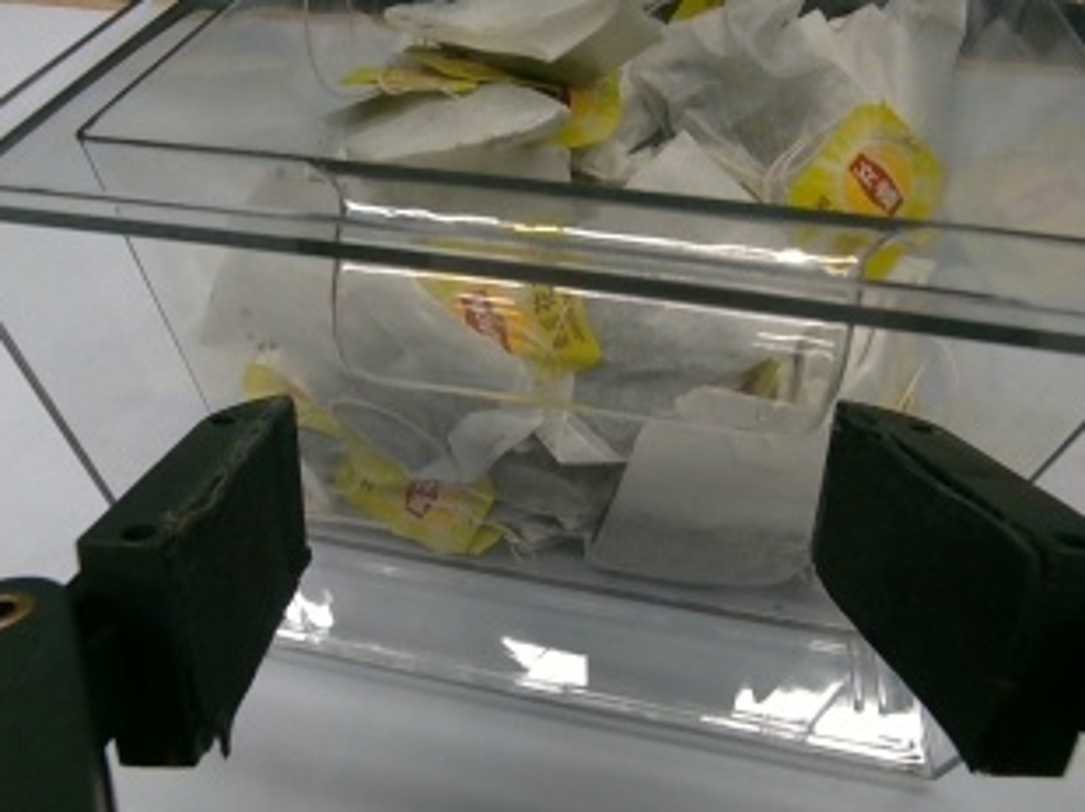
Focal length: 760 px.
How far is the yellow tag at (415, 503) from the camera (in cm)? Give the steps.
True span ~ 3.2 cm
Edge pixels: (338, 485), (484, 520)
Span in pixels = sqrt((484 - 338)**2 + (520 - 485)**2) = 150 px
Distance from the camera = focal length * true span / span in pixels = 760 * 3.2 / 150 = 16.2 cm
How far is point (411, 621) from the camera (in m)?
0.168
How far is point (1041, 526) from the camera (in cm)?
7.0
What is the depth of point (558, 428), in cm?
13.9
